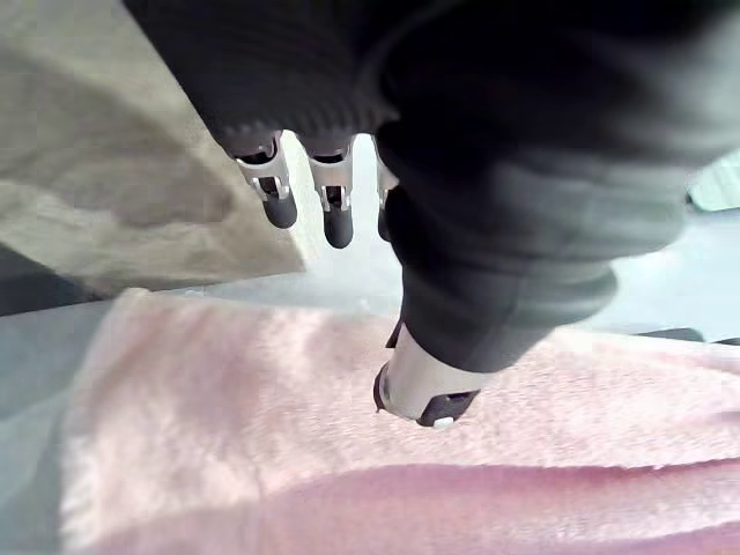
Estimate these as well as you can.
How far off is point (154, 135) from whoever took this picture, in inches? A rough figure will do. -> 5in
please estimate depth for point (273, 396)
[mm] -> 149mm
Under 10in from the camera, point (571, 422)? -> yes
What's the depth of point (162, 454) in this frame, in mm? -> 171mm
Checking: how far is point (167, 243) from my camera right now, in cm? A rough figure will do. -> 19cm
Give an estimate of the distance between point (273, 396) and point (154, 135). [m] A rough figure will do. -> 0.11m
